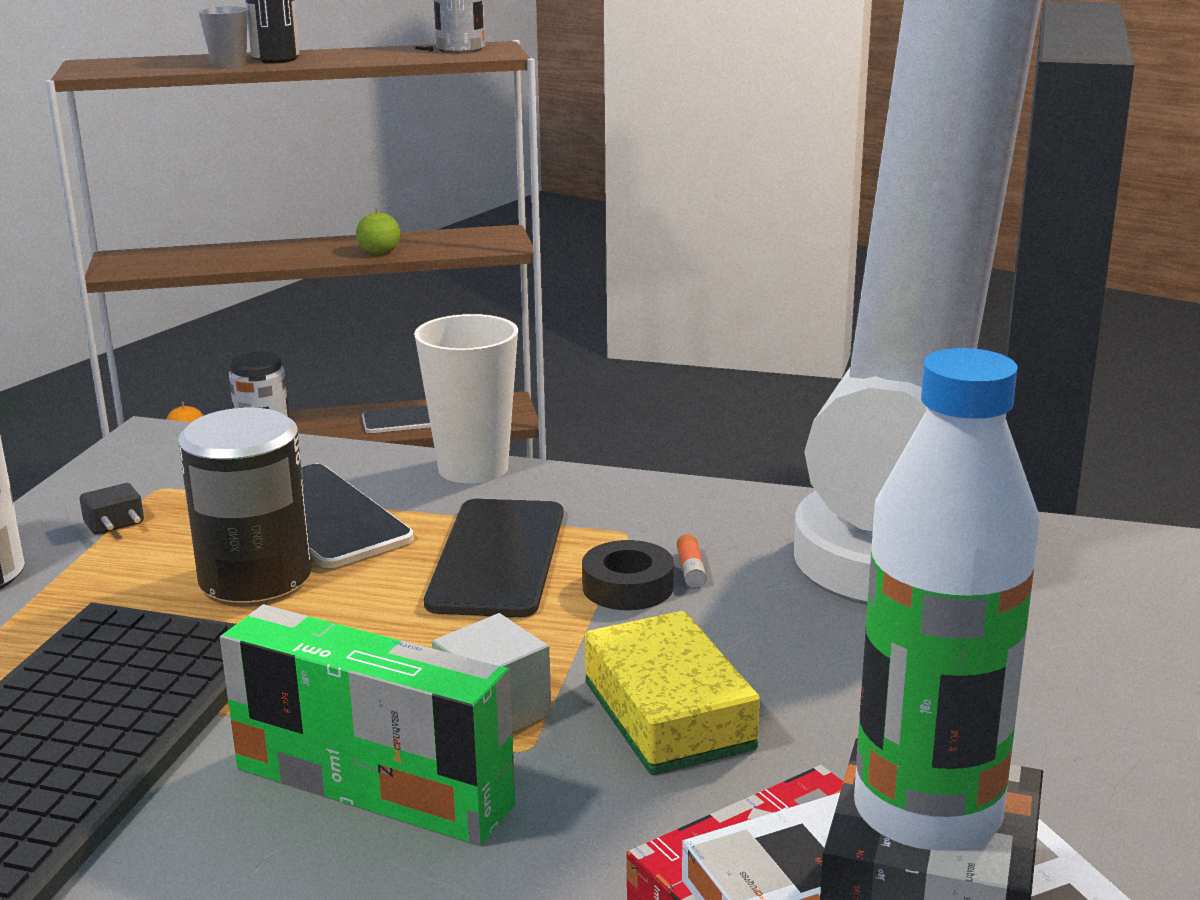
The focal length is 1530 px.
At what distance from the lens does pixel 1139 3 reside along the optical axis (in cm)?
374.1

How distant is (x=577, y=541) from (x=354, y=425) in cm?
147.9

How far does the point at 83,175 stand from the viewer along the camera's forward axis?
91.51 inches

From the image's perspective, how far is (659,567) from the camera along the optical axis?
983 millimetres

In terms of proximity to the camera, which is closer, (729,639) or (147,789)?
(147,789)

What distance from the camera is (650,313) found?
138.59 inches

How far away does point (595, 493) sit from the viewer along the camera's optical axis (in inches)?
44.35

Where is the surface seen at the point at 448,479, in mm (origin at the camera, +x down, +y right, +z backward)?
(22, -114, -1150)

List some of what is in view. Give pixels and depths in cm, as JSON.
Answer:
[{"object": "cup", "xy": [469, 393], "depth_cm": 110.6}, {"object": "box", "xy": [372, 721], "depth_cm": 76.3}]

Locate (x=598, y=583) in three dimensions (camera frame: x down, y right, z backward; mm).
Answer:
(85, -1, -971)

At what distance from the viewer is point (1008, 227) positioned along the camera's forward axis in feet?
13.559

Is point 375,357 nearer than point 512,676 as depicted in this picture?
No

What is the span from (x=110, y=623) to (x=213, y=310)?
10.231 ft

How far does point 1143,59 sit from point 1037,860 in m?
3.562

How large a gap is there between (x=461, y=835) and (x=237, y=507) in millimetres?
288

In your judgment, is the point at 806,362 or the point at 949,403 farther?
the point at 806,362

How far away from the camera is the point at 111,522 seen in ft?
3.529

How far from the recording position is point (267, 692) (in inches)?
31.06
